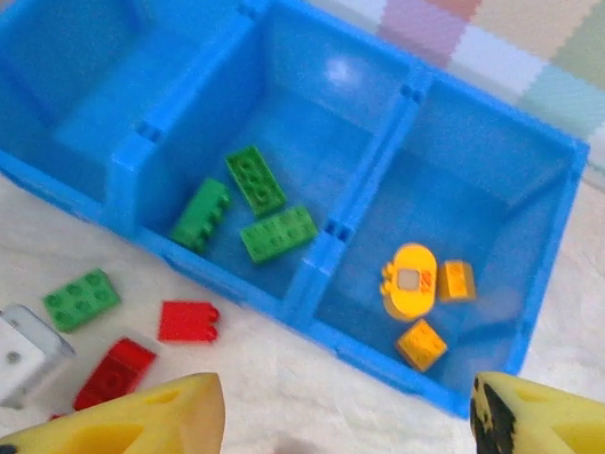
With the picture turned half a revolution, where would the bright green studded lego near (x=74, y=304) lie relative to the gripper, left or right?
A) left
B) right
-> B
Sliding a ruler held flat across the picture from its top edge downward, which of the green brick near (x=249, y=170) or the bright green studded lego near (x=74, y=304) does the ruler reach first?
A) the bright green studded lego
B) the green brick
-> B
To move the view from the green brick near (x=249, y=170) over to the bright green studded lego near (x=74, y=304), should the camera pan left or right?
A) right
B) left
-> B
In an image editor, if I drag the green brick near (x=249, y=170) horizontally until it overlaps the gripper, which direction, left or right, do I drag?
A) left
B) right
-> B
